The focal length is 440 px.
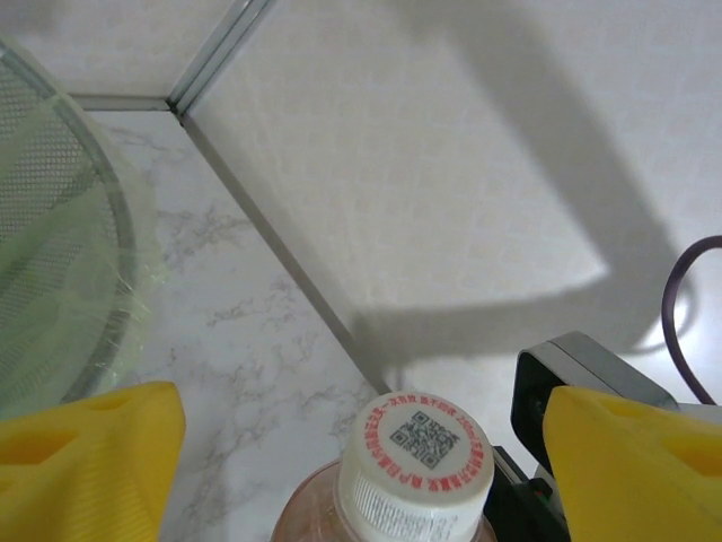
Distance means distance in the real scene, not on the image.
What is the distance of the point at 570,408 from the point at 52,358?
0.627 ft

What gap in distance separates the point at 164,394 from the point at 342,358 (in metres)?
0.655

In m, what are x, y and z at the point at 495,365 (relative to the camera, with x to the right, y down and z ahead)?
(0.224, 0.158, 0.725)

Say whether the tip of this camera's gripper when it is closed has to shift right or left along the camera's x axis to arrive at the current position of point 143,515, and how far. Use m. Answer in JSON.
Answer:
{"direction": "left", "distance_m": 0.041}

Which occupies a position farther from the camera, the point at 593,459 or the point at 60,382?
the point at 60,382

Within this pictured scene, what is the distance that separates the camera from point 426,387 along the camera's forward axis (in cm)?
79.4

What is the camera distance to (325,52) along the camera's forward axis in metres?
0.674

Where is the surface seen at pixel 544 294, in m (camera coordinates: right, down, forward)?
(0.276, 0.037, 0.658)

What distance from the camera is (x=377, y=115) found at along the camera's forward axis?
674mm

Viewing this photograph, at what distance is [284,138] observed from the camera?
0.749 metres

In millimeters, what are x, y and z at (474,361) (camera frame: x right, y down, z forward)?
(192, 155, 739)

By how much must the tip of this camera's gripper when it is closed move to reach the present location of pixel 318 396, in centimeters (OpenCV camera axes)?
(-6.1, 15.7, 55.1)

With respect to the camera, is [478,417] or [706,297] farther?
[478,417]

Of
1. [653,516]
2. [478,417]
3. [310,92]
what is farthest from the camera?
[478,417]

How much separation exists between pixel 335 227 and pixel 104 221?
56.0cm

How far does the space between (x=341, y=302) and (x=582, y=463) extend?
0.735 metres

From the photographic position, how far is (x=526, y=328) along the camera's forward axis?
685 millimetres

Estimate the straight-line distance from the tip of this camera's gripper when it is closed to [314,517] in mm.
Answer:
84

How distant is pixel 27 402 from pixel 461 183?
0.594 metres

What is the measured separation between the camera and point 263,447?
534mm

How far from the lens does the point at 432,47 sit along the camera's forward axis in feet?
2.007

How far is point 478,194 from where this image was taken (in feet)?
2.135

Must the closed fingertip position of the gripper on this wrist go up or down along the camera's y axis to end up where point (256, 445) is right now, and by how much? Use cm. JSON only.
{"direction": "down", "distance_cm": 18.2}

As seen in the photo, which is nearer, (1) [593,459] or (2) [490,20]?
(1) [593,459]

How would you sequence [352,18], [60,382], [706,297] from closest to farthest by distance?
[60,382] → [706,297] → [352,18]

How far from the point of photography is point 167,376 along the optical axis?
0.491m

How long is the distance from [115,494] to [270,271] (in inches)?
25.60
